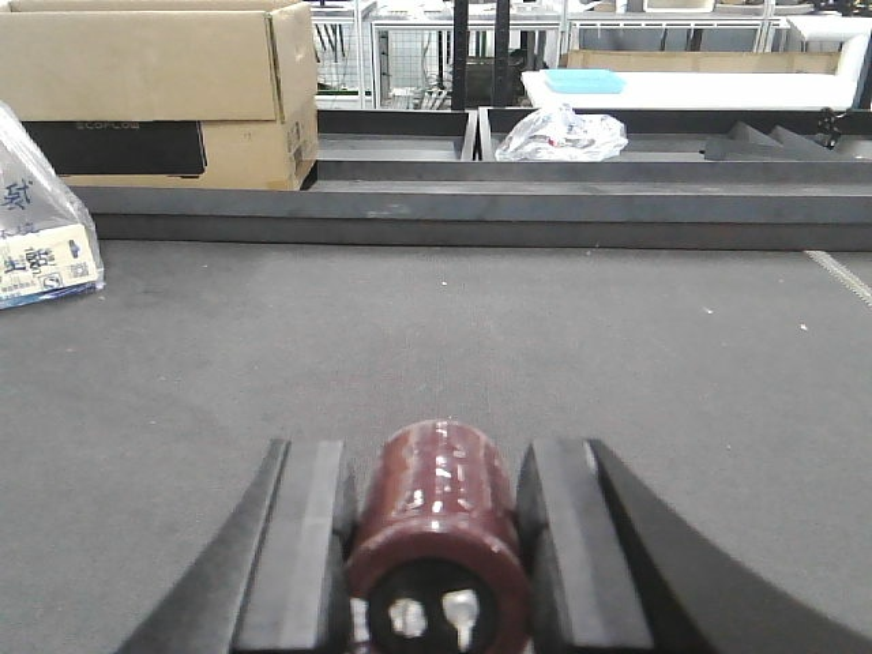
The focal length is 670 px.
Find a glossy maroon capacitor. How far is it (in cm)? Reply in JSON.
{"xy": [438, 526], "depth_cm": 9.2}
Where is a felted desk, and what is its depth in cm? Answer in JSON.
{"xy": [408, 327], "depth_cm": 71.5}
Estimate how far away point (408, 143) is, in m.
1.632
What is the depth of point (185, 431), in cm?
56.7
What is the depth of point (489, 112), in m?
1.652
